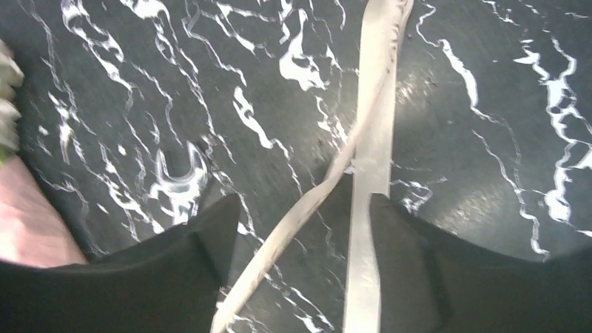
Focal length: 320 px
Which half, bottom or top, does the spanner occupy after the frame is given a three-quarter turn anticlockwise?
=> Top
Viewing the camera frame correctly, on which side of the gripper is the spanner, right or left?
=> Left
